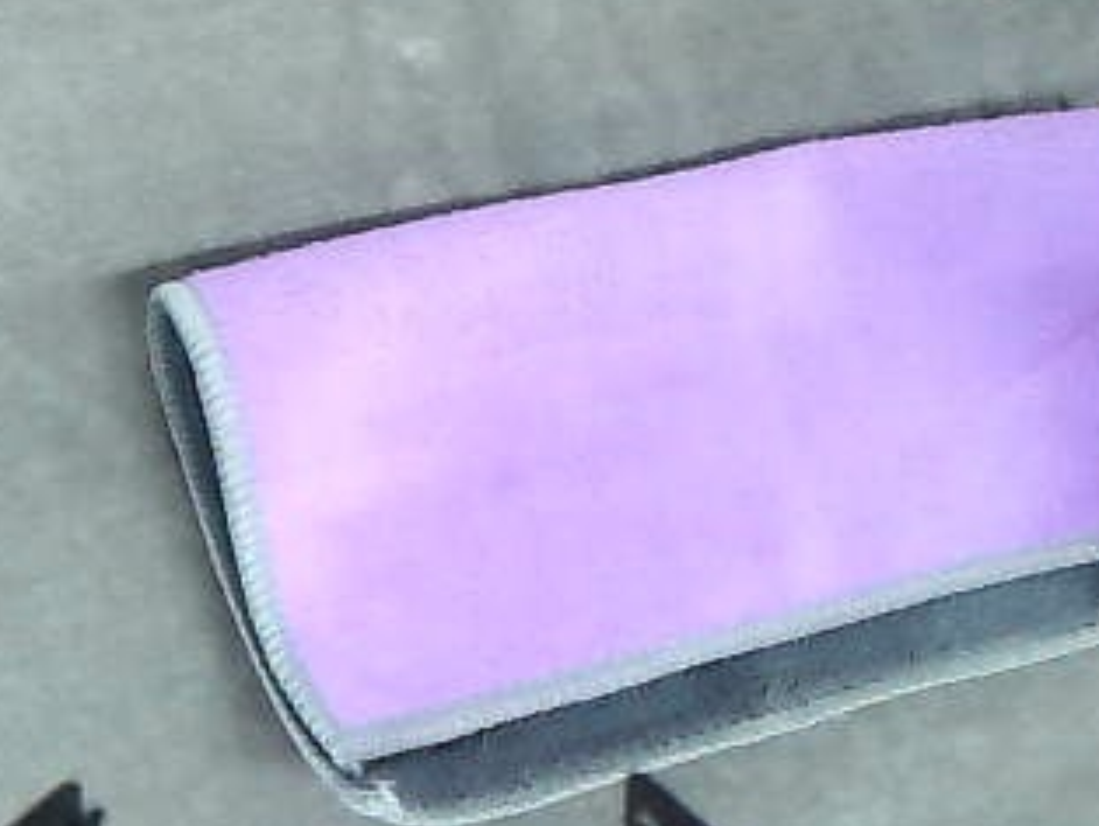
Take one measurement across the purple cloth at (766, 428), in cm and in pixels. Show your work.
True size ≈ 9.8 cm
Endpoints: (706, 170), (809, 610)
Size in pixels = √((809 − 706)² + (610 − 170)²) = 452 px
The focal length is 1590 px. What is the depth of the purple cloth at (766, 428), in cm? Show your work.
Depth = focal length × true size ÷ size in pixels = 1590 × 9.8 ÷ 452 = 34.5 cm
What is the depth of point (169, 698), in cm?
30.6
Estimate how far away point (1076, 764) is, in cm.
36.7
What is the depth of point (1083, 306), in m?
0.38
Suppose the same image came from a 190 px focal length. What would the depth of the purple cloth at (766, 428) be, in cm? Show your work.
Depth = focal length × true size ÷ size in pixels = 190 × 9.8 ÷ 452 = 4.1 cm
